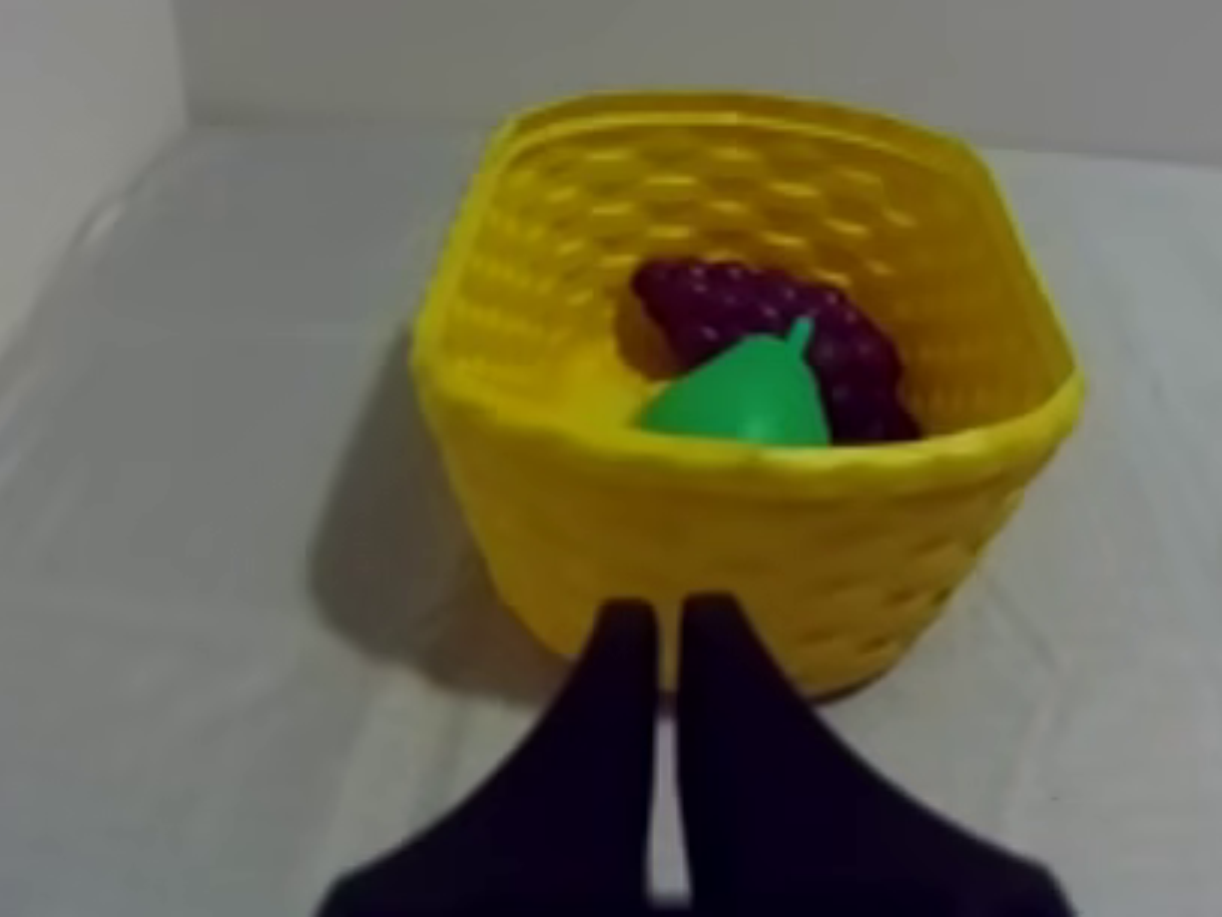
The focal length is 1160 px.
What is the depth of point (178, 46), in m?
0.70
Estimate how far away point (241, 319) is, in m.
0.53
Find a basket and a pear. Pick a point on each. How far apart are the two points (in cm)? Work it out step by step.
Basket: at (624, 495), depth ≈ 27.7 cm
Pear: at (738, 397), depth ≈ 37.0 cm
Gap in the image plane ≈ 4.1 cm
Depth gap = 37.0 − 27.7 = 9.3 cm
Total distance = √(gap in the image plane² + depth gap²) = √(4.1² + 9.3²) = 10.2 cm
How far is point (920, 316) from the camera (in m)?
0.45
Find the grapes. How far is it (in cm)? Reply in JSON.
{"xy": [852, 355], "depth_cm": 43.5}
